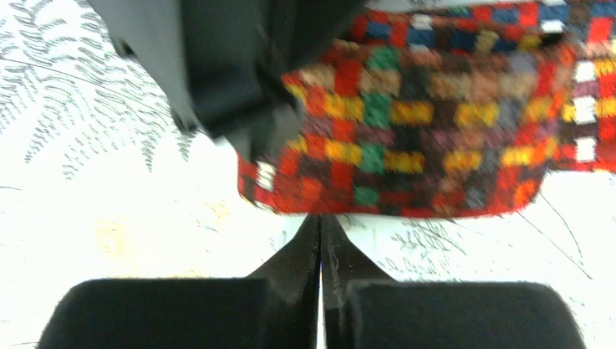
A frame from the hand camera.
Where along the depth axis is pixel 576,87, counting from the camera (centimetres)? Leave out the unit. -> 11.4
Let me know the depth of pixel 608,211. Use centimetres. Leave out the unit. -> 12.8
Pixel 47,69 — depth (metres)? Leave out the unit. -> 0.163
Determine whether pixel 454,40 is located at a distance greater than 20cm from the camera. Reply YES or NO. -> NO.
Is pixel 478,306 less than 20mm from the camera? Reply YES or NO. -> NO.
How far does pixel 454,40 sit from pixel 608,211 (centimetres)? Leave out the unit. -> 8.8
